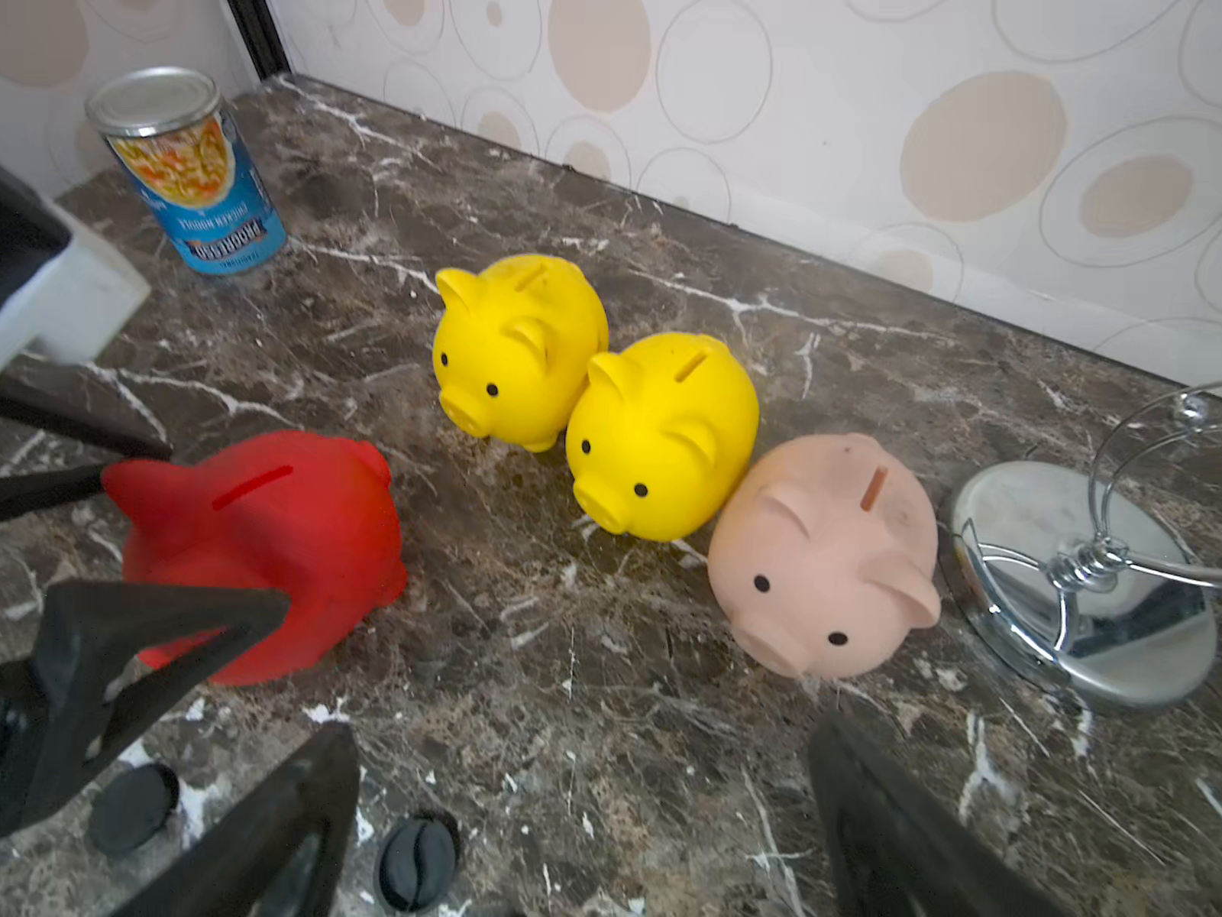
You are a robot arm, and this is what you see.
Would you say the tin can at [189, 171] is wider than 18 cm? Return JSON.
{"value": false}

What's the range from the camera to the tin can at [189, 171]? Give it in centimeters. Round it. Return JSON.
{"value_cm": 37}

